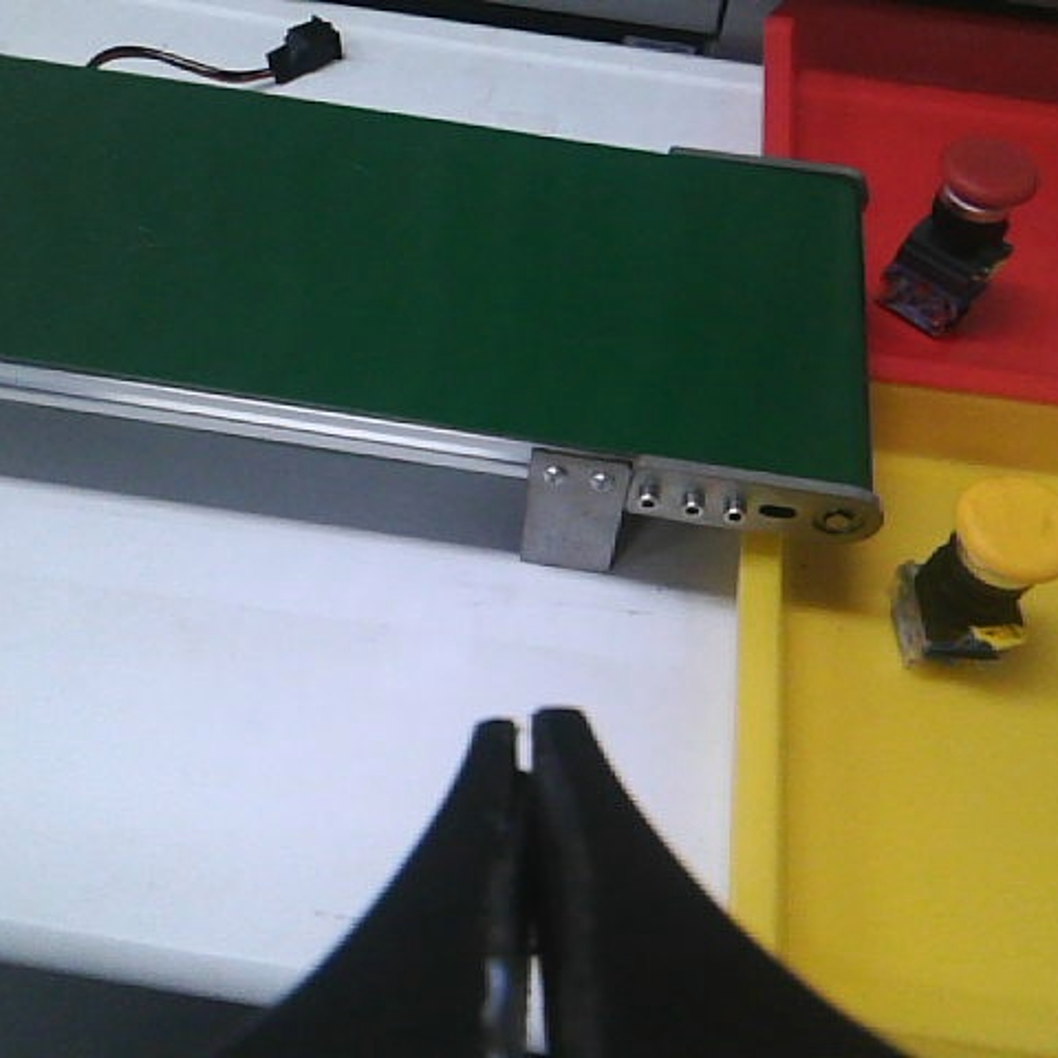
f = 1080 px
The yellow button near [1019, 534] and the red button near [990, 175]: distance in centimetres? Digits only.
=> 16.4
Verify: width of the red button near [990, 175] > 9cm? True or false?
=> False
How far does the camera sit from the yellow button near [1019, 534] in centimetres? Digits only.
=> 33.1
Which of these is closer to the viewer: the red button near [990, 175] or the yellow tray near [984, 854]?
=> yellow tray
